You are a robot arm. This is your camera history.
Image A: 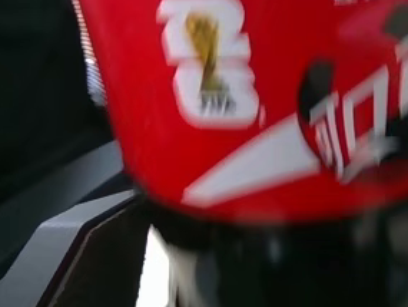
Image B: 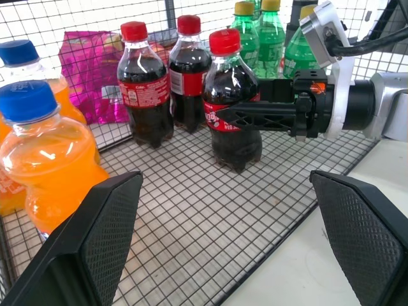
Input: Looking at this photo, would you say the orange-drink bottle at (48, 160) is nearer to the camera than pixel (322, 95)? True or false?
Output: True.
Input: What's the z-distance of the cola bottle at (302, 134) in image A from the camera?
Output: Approx. 7.2 centimeters.
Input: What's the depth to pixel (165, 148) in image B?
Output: Approx. 35.4 centimeters.
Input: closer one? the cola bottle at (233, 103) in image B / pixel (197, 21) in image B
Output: The cola bottle at (233, 103) in image B.
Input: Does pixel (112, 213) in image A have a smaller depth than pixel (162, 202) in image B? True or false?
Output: True.
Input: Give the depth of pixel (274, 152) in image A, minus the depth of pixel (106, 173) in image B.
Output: -13.0 centimeters.
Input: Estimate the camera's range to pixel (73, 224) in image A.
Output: Approx. 8.0 centimeters.
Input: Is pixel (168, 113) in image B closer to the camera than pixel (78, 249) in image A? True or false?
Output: False.
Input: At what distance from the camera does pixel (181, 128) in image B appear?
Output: Approx. 39.2 centimeters.
